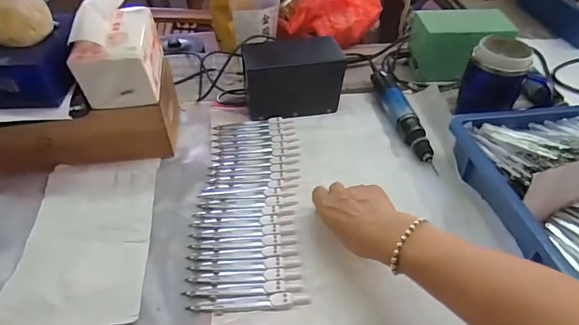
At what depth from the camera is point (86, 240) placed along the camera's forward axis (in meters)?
0.483

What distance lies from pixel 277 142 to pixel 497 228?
32.6cm

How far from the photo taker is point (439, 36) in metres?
0.689

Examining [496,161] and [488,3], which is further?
[488,3]

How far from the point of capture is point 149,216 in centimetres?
50.8

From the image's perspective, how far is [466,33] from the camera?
2.217 feet

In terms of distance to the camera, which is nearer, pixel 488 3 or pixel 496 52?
pixel 496 52

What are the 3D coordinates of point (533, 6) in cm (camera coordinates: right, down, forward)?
(61.6, -39.4, 98.1)

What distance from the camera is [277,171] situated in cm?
56.7

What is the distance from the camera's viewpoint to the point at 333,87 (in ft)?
2.141

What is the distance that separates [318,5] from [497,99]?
409 millimetres

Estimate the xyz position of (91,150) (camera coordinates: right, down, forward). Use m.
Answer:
(-0.296, -0.017, 0.581)

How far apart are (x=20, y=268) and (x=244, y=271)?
264mm

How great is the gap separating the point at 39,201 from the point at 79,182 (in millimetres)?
54

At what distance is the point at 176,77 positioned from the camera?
0.756 meters

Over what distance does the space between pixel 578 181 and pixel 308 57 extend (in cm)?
40.0

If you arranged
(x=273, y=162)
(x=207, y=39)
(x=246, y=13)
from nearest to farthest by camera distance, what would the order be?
(x=273, y=162) < (x=246, y=13) < (x=207, y=39)

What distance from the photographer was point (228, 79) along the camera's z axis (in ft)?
2.558

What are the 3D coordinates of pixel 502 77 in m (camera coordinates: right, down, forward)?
(0.327, -0.130, 0.596)

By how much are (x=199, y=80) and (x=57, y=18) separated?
284mm

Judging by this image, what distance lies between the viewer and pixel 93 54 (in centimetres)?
47.0

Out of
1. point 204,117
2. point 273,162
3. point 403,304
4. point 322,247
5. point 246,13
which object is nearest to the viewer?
point 403,304

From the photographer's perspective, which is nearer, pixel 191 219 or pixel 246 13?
pixel 191 219
